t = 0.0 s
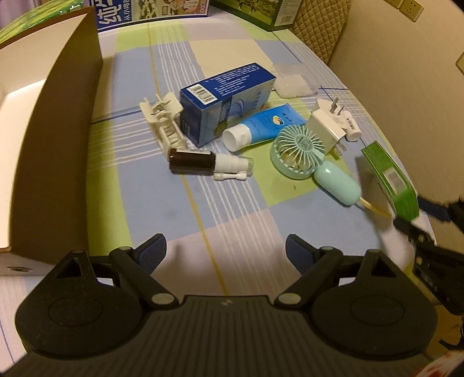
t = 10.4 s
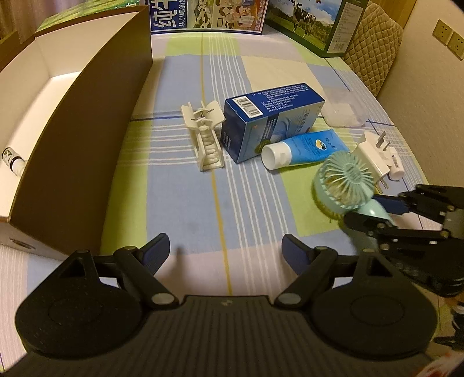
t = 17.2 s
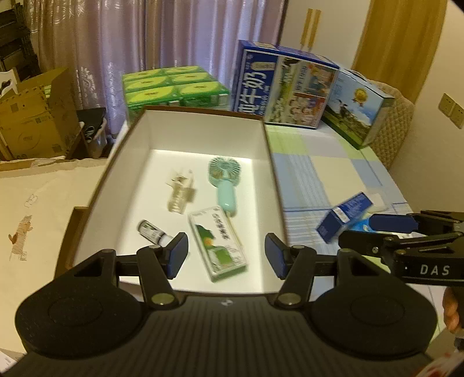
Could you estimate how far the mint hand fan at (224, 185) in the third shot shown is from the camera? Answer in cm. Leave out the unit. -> 39.9
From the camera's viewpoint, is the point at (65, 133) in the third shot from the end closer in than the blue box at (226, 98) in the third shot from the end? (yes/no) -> Yes
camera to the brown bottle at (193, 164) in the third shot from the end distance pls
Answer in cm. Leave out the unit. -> 22.2
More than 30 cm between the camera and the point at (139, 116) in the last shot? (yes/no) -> Yes
